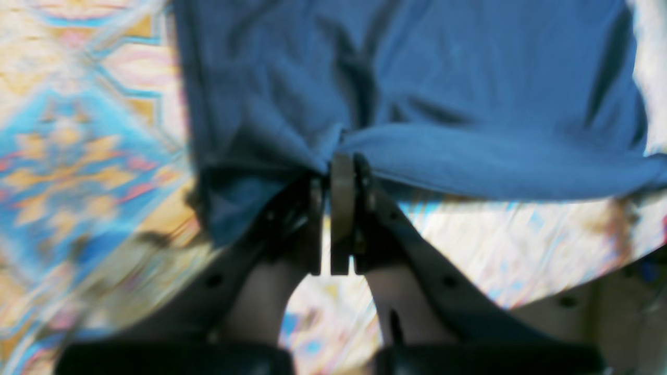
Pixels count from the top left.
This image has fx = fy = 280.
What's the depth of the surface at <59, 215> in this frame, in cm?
15.3 centimeters
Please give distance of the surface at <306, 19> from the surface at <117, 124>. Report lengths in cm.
14.9 centimeters
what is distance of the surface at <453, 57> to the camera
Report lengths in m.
0.269 meters
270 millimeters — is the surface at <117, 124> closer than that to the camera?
yep
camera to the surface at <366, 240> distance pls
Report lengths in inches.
3.8 inches
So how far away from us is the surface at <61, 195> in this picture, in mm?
154 millimeters
